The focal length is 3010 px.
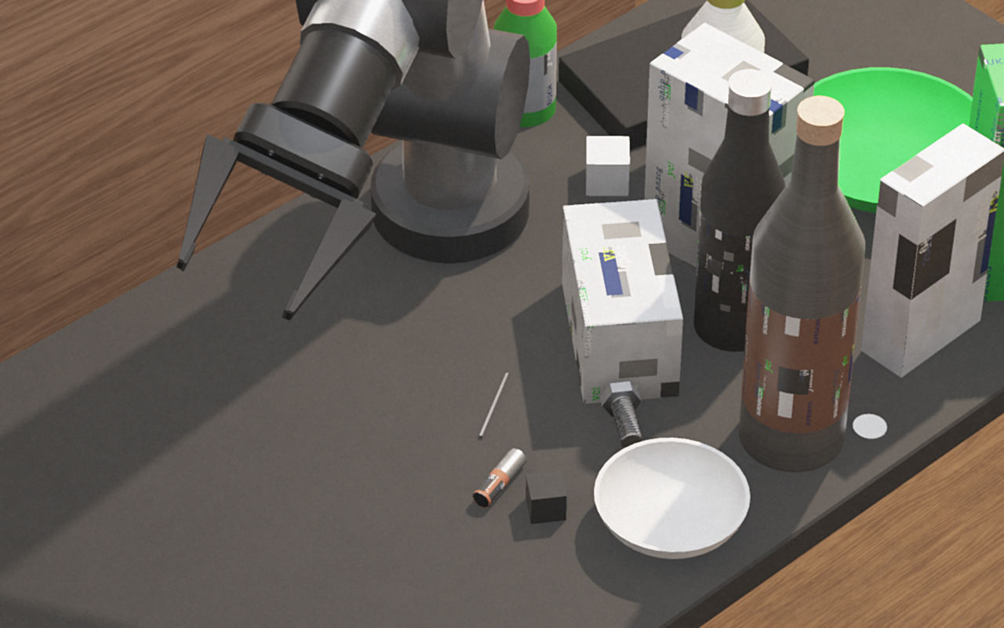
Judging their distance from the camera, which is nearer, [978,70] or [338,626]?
[338,626]

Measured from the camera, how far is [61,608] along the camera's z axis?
205.1 cm

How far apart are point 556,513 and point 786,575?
1.049m

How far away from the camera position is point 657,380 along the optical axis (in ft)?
7.159

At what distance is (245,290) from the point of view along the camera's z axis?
2.281 metres

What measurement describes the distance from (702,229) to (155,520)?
1.452 feet

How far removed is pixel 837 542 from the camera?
10.318ft

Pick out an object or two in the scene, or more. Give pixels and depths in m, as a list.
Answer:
- bottle (803,307): 2.031 m
- block (607,166): 2.337 m

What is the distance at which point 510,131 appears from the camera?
225.9 centimetres

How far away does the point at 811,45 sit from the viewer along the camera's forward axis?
2.494 metres

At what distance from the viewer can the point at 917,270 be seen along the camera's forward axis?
2139mm

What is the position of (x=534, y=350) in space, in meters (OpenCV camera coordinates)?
(0.024, 0.027, 2.232)

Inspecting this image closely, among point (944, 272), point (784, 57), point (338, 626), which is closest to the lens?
point (338, 626)

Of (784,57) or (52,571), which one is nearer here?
(52,571)

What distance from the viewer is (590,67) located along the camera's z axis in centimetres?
243.2

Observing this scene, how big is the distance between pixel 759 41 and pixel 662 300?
0.255 metres

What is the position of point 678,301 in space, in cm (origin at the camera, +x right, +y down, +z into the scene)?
(12.6, -0.9, 215.4)

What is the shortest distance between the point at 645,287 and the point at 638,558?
205 mm
